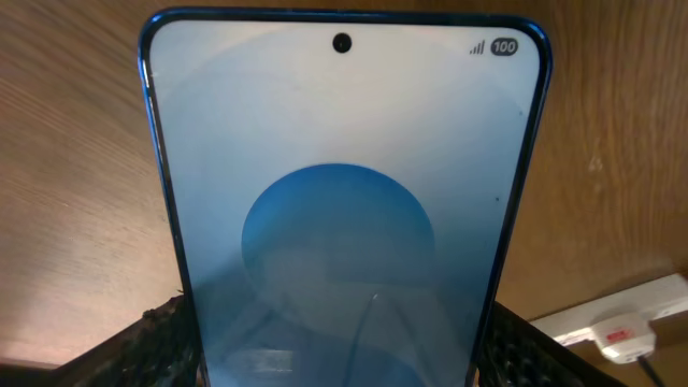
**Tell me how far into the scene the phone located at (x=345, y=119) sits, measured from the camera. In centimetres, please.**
6.7

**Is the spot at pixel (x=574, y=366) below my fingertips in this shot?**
yes

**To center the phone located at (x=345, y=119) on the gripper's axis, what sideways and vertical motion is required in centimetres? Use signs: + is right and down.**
+0.1, -5.6

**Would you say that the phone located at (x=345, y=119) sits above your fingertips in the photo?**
yes

